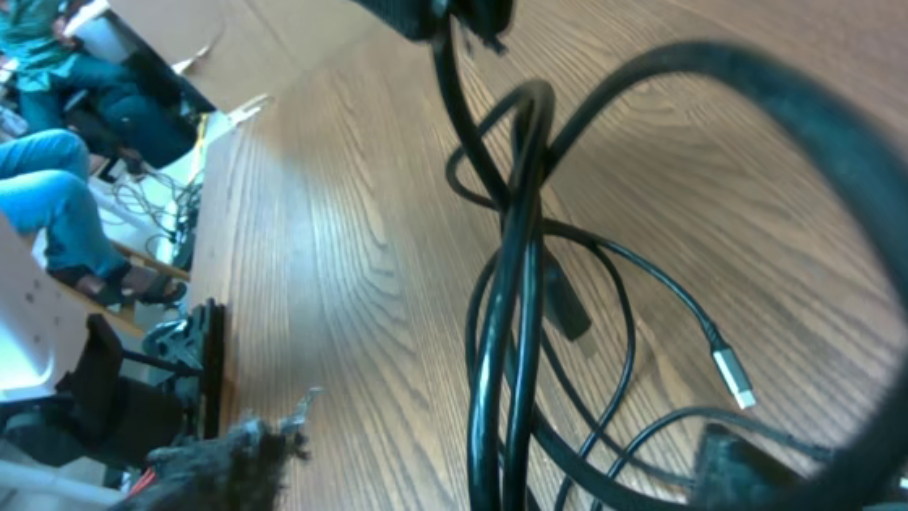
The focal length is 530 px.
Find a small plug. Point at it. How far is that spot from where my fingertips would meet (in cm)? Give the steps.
Where the fingertips would meet: pixel (494, 449), depth ≈ 9.5 cm
Small plug: pixel (732, 370), depth ≈ 30.8 cm
Forward = object depth − fingertip depth = 30.8 − 9.5 = 21.3 cm
Right of the fingertips ≈ 14.0 cm
Down from the fingertips ≈ 3.3 cm
Distance = √(forward² + right² + down²) = √(21.3² + 14.0² + 3.3²) = 25.7 cm
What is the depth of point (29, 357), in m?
0.313
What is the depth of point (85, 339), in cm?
35.6
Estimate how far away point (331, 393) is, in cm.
43.6
